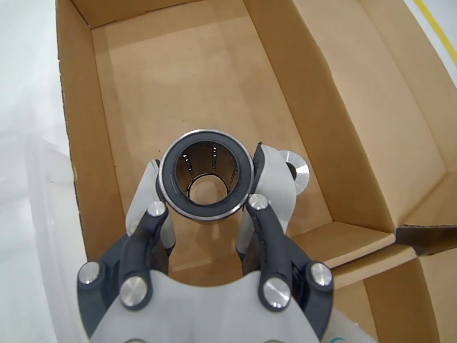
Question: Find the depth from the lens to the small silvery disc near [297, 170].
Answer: 0.148 meters

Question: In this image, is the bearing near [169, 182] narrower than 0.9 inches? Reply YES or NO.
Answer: NO

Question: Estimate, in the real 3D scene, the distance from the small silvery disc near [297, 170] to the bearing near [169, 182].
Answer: 0.101 meters

